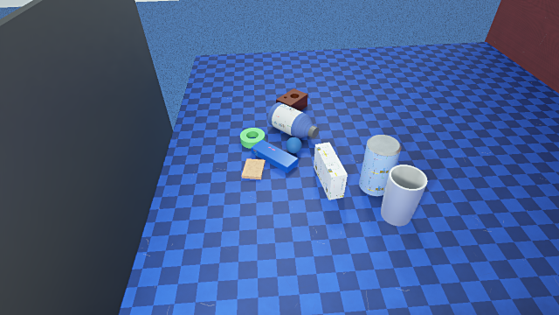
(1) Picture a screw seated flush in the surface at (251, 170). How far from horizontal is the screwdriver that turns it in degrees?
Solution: 90°
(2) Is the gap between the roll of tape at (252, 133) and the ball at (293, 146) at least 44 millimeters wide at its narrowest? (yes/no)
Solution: yes
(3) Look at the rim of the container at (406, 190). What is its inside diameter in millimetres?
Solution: 60 millimeters
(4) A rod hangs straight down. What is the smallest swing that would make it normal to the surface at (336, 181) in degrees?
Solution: 90°
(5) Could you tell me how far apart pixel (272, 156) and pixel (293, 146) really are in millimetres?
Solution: 56 millimeters
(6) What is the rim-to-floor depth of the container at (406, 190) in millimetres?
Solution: 99 millimeters
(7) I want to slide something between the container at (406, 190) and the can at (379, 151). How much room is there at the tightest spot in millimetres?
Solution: 17 millimeters
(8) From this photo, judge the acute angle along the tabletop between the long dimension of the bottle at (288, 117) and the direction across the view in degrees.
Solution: 41°
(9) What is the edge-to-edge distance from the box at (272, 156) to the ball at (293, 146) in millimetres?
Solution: 11 millimeters
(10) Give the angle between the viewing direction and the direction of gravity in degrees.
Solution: 49°
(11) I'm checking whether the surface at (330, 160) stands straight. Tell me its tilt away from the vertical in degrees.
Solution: 90°
